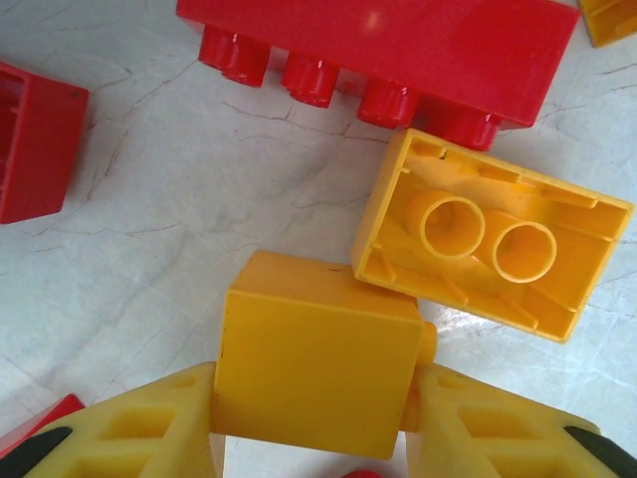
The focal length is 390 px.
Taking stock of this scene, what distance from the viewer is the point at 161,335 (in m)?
0.110

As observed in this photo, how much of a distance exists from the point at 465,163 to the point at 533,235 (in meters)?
0.022

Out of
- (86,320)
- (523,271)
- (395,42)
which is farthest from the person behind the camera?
(86,320)

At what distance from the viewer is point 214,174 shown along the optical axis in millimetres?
100

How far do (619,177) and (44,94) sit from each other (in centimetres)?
13.3

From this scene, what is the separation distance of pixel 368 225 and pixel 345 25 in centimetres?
3.9

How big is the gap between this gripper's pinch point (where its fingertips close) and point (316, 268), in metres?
0.029

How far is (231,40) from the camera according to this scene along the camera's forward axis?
2.58 inches

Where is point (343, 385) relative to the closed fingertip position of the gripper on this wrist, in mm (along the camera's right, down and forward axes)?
(5, -7, -18)

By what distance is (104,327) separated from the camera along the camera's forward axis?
110mm

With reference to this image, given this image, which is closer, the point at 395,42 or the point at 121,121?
the point at 395,42

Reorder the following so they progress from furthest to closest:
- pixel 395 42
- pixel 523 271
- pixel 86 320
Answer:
pixel 86 320, pixel 523 271, pixel 395 42

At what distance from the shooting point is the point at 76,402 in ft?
0.377

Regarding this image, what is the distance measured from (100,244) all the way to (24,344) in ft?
0.130

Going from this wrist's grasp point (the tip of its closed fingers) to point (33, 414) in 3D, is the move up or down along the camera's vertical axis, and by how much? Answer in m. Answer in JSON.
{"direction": "down", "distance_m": 0.018}

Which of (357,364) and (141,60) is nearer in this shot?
(357,364)

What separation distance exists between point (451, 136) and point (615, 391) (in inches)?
3.66

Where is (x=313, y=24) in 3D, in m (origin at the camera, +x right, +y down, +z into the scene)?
(0.000, -0.035, 0.063)

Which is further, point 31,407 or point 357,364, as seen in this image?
point 31,407

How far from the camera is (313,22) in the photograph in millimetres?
63

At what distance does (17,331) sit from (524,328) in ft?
0.439

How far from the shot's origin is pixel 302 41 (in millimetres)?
64

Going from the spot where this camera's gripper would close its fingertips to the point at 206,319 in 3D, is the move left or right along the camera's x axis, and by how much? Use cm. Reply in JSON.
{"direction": "left", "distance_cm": 3.0}

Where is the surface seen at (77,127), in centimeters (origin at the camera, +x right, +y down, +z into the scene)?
(-5.6, -2.7, 9.2)

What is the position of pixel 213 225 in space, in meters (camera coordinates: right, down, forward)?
(-0.026, -0.004, 0.103)

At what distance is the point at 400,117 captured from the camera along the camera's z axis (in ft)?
0.232

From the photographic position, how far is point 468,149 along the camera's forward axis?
76mm
